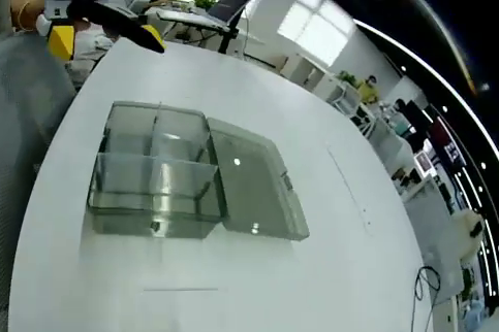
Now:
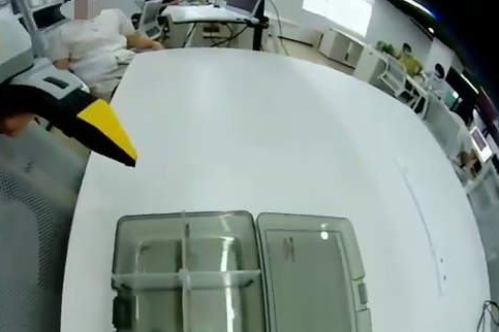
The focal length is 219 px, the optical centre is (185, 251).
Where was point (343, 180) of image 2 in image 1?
[272, 133]
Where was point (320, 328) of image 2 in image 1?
[258, 191]
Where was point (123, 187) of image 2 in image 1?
[107, 106]
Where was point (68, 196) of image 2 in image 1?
[56, 112]
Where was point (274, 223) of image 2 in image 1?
[218, 126]
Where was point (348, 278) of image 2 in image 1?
[275, 172]
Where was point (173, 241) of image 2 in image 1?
[143, 136]
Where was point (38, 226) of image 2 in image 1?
[27, 126]
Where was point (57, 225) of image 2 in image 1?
[40, 132]
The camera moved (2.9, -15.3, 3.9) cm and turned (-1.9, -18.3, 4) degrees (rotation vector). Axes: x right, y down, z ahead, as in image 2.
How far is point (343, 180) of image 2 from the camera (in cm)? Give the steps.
Same point in image 1: (272, 133)
Lens distortion: too large to triangulate
Depth by eye ~ 24.0 cm
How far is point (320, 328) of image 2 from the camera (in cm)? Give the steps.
Same point in image 1: (258, 191)
Lens distortion: too large to triangulate
Depth by eye ~ 15.8 cm
